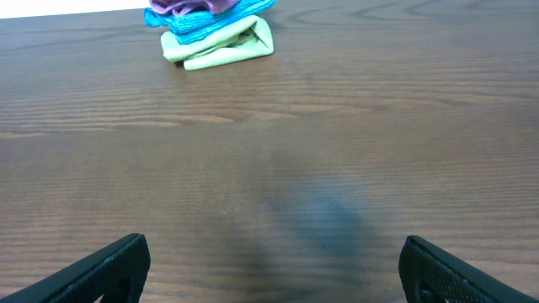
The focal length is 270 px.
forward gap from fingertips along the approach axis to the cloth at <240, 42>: 348 mm.
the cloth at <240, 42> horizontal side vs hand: Left.
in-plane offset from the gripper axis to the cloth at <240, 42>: 45 mm left, 41 mm up.
